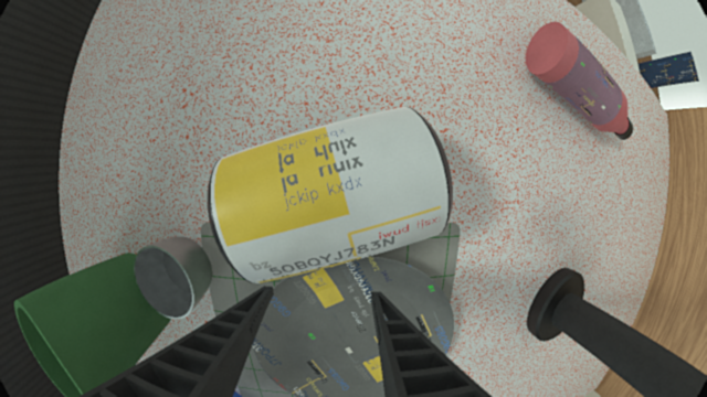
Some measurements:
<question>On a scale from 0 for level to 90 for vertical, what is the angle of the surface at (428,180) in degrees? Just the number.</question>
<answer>1</answer>
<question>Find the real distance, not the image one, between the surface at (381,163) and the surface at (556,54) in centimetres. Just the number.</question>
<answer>18.7</answer>
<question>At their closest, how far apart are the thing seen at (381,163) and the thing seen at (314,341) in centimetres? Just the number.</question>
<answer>1.3</answer>
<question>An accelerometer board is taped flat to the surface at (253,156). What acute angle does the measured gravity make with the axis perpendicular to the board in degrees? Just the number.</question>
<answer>54</answer>
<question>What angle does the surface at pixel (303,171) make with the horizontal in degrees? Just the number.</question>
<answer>25</answer>
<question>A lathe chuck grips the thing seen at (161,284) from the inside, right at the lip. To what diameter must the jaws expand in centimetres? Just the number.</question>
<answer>5.5</answer>
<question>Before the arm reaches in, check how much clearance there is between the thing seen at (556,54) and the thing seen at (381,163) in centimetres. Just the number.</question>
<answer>14.0</answer>
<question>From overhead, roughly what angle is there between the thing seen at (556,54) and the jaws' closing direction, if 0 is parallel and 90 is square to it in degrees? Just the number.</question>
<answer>15</answer>
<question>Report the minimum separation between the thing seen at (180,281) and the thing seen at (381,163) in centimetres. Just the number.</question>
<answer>5.0</answer>
